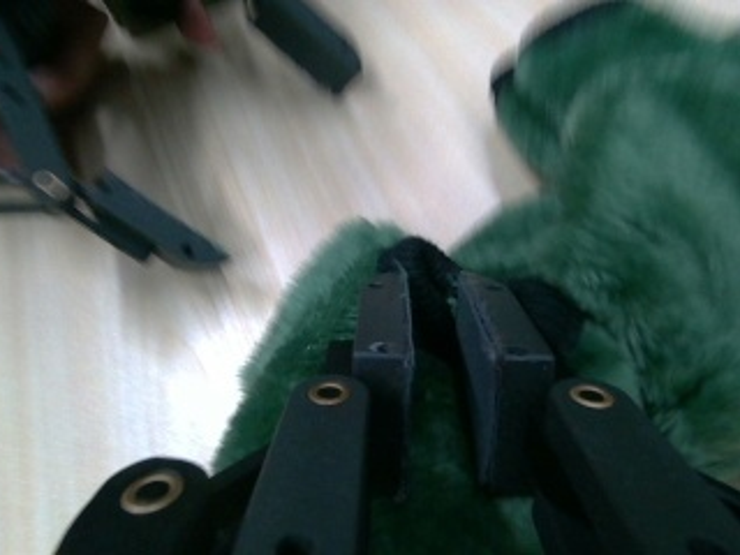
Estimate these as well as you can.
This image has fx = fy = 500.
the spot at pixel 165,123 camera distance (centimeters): 20.3
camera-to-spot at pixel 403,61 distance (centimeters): 19.5
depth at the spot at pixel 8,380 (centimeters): 16.1
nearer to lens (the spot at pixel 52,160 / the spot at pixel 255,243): spot at pixel 52,160
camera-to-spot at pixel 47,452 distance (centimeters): 14.8
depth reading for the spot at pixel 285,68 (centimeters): 20.5
